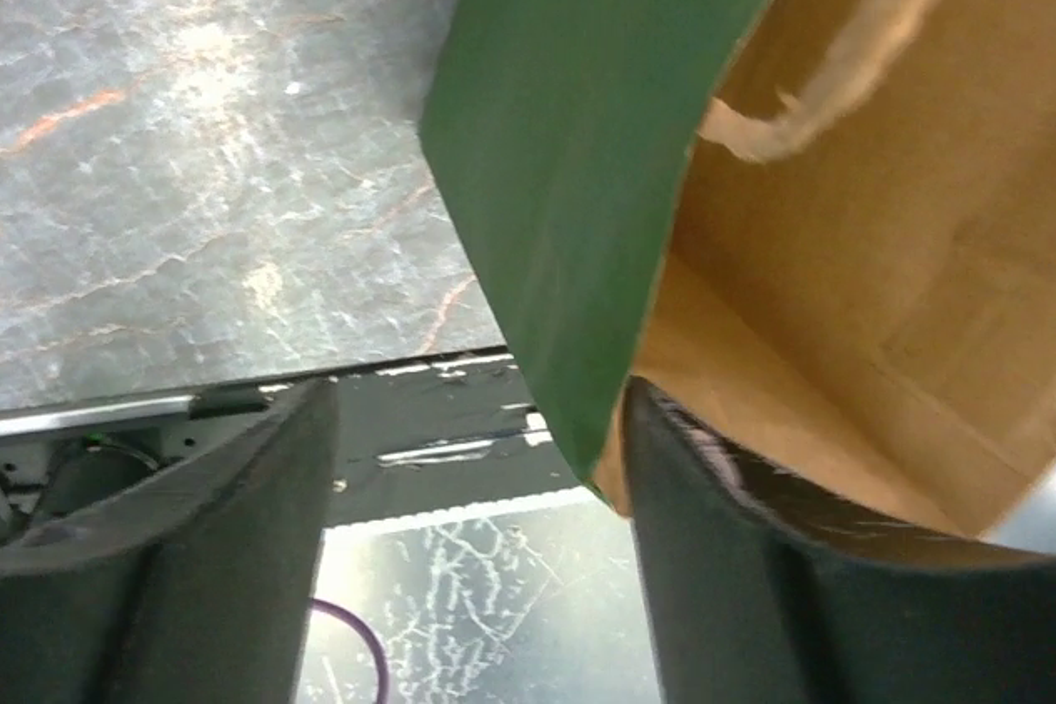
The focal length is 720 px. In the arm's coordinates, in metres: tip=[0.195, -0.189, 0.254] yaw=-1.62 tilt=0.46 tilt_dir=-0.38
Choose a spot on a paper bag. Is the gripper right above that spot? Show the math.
Paper bag: at (888, 287)
Going straight down, the gripper lands at: (401, 136)
Offset right in the picture ≈ 0.141 m
Offset up in the picture ≈ -0.012 m
Picture right, in the arm's axes = (cos(yaw), sin(yaw)) = (cos(-1.62), sin(-1.62)) = (-0.049, -0.999)
Picture up, in the arm's axes = (-sin(yaw), cos(yaw)) = (0.999, -0.049)
Move = offset right · picture right + offset up · picture up = 0.141 · (-0.049, -0.999) + (-0.012) · (0.999, -0.049) = (-0.019, -0.140) m
Target = tip + move = (0.195, -0.189) + (-0.019, -0.140) = (0.176, -0.329) m
Distance to move = √((-0.019)² + (-0.140)²) = 0.141 m
Lined up (within 0.02 m)? 0.141 ≥ 0.02, so no
